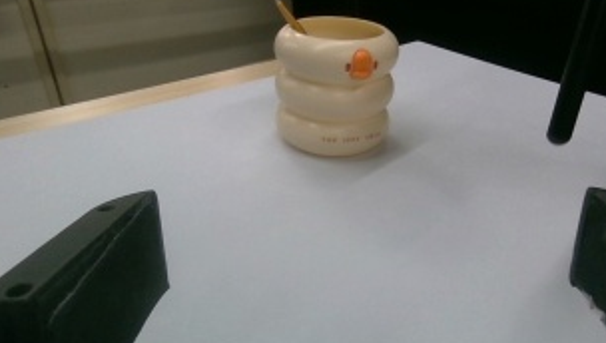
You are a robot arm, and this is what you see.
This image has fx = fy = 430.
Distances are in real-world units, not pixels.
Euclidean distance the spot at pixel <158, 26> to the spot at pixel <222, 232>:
1467mm
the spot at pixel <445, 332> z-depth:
221mm
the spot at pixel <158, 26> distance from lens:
1567mm
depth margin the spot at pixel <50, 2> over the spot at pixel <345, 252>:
1060mm
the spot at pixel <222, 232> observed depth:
287mm
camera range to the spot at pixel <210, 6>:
1662mm
